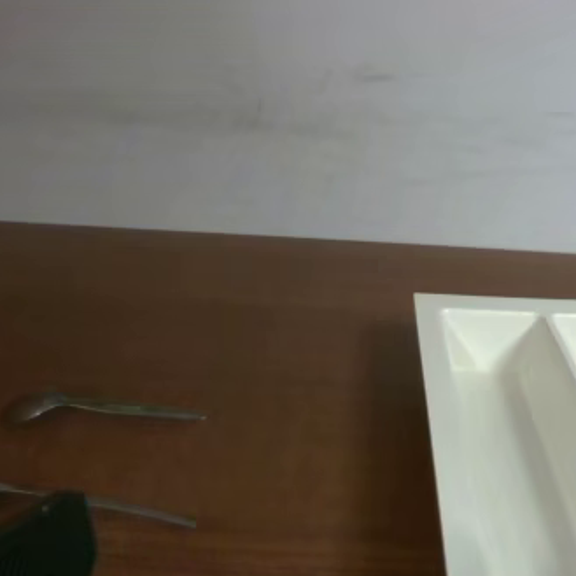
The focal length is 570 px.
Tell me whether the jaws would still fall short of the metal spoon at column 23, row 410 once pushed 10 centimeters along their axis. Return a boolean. true
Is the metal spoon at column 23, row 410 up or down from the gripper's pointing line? down
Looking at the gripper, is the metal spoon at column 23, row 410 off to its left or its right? left
